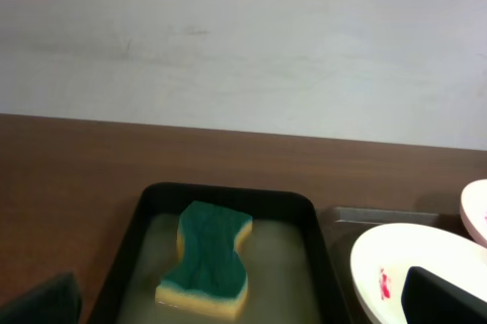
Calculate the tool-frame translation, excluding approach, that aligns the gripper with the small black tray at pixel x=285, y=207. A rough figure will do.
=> The gripper should go 5 centimeters right and 13 centimeters down.
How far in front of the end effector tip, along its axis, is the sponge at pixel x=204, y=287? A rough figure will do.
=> 12 centimeters forward.
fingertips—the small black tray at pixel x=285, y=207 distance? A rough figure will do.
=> It measures 29 centimeters.
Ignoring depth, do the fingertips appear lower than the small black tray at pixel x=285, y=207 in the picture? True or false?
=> True.
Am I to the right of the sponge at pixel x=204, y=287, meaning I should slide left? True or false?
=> true
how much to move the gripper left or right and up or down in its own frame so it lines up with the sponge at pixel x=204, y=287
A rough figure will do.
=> The sideways and vertical offset from the gripper's axis to the sponge at pixel x=204, y=287 is 3 centimeters left and 12 centimeters down.
